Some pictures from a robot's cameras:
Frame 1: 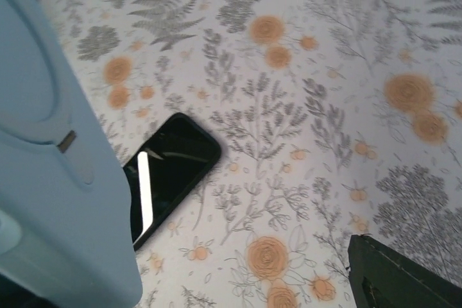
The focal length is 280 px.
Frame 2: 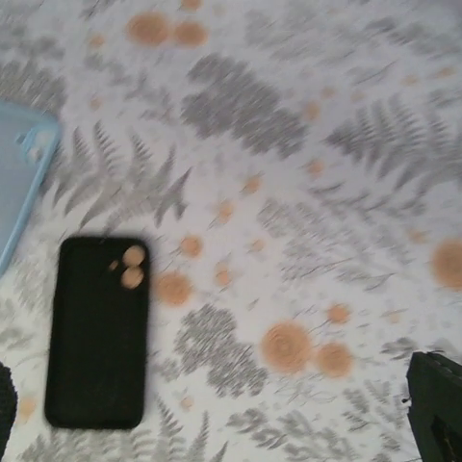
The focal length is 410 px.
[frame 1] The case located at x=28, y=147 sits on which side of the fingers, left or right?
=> Left.
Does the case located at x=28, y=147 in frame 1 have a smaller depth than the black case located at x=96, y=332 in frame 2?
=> Yep.
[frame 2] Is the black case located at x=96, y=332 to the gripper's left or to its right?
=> Left.
